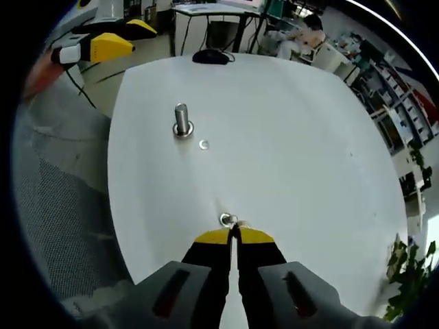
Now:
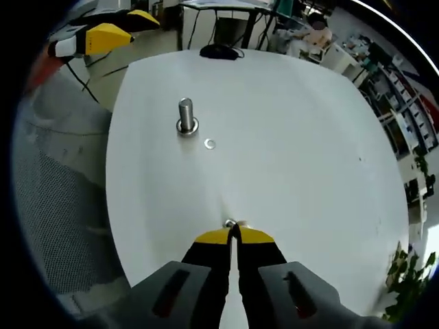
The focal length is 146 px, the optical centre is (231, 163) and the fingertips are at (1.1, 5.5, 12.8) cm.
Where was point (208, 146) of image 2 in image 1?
[203, 147]
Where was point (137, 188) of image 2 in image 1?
[138, 189]
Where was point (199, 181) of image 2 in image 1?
[195, 180]
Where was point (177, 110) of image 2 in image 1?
[173, 114]
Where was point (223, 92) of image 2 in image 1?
[215, 96]
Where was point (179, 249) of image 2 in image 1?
[179, 250]
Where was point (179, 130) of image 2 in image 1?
[175, 133]
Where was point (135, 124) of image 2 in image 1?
[134, 129]
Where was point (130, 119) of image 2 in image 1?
[129, 124]
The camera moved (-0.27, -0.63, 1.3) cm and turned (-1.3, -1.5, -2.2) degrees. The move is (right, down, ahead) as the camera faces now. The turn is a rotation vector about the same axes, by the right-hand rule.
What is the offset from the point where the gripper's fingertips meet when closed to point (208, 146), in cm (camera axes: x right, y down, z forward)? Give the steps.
In image 1: (203, 147)
Lens distortion: small
Without the rotation = (203, 147) rotated by (1.3, 1.5, 2.2) degrees = (208, 143)
Shift in y = 143 - 146 = -3 px, too small to triangulate
Depth ≈ 22.3 cm
Right of the camera = (x - centre x) * depth / focal length = (208 - 231) * 22.3 / 146 = -3.5 cm
Down from the camera = (y - centre y) * depth / focal length = (146 - 163) * 22.3 / 146 = -2.6 cm
From the fingertips = (right, down, depth) - fingertips = (-3.5, -2.6, 22.3) - (1.1, 5.5, 12.8) = (-4.6, -8.1, 9.5) cm
Between the fingers? no
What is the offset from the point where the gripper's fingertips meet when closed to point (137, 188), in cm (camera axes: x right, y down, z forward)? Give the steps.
In image 1: (138, 189)
Lens distortion: too large to triangulate
Depth ≈ 17.9 cm
Right of the camera ≈ -13.8 cm
Down from the camera ≈ 3.7 cm
From the fingertips = (right, down, depth) - fingertips = (-13.8, 3.7, 17.9) - (1.1, 5.5, 12.8) = (-14.9, -1.8, 5.1) cm
Between the fingers? no
